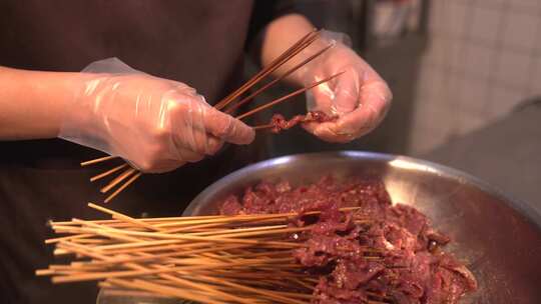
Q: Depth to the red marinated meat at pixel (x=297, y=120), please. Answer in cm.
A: 75.8 centimeters
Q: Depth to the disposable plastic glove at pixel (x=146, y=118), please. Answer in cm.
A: 68.4 centimeters
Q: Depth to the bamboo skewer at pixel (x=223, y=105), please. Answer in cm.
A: 75.0 centimeters
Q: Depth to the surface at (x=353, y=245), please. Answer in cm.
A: 68.2 centimeters
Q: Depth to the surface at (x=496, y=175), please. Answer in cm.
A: 105.5 centimeters
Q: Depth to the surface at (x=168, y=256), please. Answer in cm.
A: 62.6 centimeters
